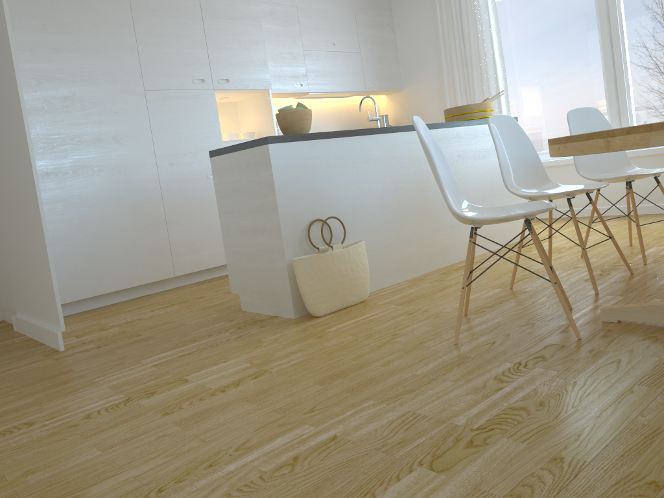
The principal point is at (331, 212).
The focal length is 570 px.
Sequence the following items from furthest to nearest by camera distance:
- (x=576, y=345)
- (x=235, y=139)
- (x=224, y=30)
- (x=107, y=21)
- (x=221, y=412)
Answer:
(x=235, y=139) > (x=224, y=30) > (x=107, y=21) > (x=576, y=345) > (x=221, y=412)

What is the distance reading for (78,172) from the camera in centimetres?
403

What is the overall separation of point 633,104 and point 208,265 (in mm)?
3824

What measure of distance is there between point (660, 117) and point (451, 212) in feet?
11.5

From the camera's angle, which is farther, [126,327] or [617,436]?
[126,327]

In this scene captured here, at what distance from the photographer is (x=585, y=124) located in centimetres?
354

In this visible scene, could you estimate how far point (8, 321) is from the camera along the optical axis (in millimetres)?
4077

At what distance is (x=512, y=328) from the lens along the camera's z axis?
2298 mm

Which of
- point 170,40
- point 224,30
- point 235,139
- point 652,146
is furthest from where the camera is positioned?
point 235,139

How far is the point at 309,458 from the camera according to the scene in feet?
4.84

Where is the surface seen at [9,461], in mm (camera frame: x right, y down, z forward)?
(-970, 747, 1725)

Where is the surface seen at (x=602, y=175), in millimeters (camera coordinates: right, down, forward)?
(1629, -225, 3453)

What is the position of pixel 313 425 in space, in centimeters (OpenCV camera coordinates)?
(-5, 62, 167)

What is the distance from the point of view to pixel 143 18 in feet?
14.4

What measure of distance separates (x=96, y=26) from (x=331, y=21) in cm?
254

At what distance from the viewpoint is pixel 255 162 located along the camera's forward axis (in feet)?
9.92

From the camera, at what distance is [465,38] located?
19.0 feet

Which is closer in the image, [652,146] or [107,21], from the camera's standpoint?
[652,146]

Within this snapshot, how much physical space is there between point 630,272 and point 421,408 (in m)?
1.76

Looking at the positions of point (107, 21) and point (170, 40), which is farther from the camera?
point (170, 40)

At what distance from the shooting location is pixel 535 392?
1.67 metres

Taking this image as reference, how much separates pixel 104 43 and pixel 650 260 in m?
3.86

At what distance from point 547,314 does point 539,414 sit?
37.9 inches
